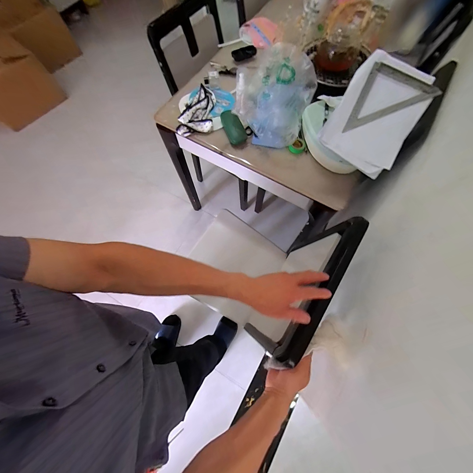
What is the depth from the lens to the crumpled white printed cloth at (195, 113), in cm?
84.8
